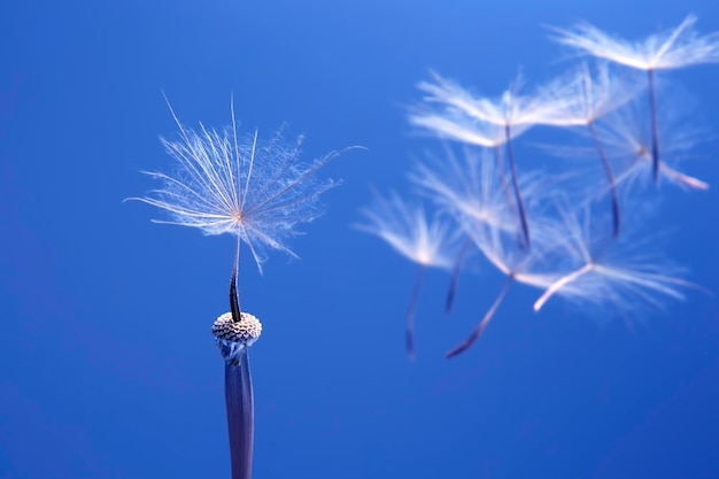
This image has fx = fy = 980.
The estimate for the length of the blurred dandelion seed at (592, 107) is 2.0 cm.
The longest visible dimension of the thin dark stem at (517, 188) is 1.3 cm.
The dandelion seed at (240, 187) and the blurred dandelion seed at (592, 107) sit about 3.9 cm from each other.
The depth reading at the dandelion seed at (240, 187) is 10.1 cm.
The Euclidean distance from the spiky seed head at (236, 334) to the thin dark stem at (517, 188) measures 3.2 cm.
